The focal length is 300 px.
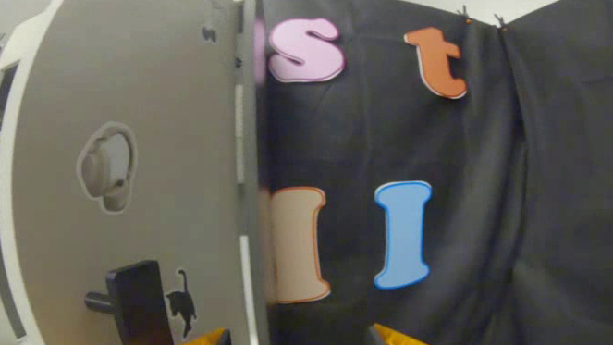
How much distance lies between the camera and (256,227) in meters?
0.328

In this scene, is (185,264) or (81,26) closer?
(81,26)

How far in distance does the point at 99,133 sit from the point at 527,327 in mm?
1117

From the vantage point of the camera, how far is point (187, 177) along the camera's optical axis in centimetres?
22.8

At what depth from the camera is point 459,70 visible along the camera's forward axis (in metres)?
0.789

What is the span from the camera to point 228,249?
291 mm

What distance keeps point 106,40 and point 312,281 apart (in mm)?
686

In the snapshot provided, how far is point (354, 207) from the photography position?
0.709m

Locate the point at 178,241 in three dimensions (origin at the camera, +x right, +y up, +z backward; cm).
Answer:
(-9.6, -5.7, -20.3)

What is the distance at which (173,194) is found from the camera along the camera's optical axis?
20.4 cm

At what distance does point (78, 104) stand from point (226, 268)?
0.228 m

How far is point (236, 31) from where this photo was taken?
0.356 meters

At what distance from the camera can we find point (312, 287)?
26.60 inches

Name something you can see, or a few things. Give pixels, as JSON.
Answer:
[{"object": "black bar handle", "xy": [134, 317]}]

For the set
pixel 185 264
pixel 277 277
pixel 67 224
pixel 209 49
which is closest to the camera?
pixel 67 224

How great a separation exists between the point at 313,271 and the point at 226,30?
60.5 cm

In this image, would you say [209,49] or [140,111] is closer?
[140,111]

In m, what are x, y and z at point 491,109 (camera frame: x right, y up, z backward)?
(0.571, 0.239, -0.782)
